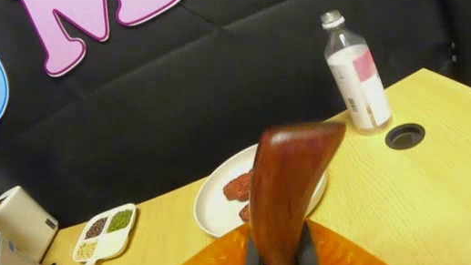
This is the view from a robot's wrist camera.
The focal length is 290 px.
Next: the wooden spoon near (286, 198) or the small bottle near (357, 75), which is closer to the camera?
the wooden spoon

Measure the width of the small bottle near (357, 75) from the image.
5.8 cm

What's the distance to the little divided dish near (104, 232) from the camera position?
42.7 cm

I want to know how far the white plate near (218, 202) is from the camera.
40.5 cm

